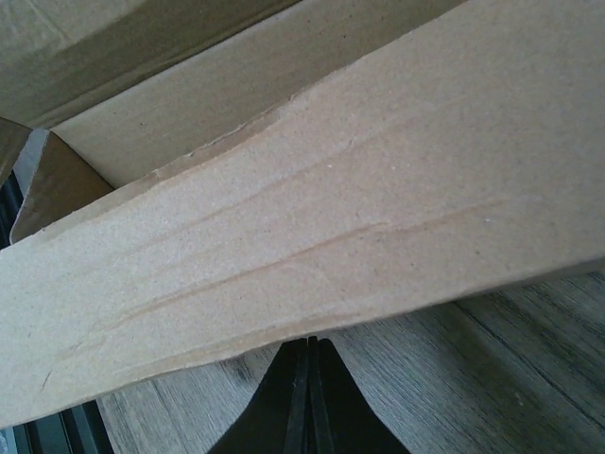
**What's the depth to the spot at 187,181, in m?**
0.091 m.

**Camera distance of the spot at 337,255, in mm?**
69 mm.

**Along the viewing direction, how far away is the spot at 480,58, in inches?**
2.6 in.

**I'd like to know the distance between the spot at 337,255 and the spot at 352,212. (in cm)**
0.9 cm.

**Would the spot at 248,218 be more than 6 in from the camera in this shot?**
No.

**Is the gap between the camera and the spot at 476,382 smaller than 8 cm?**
No.

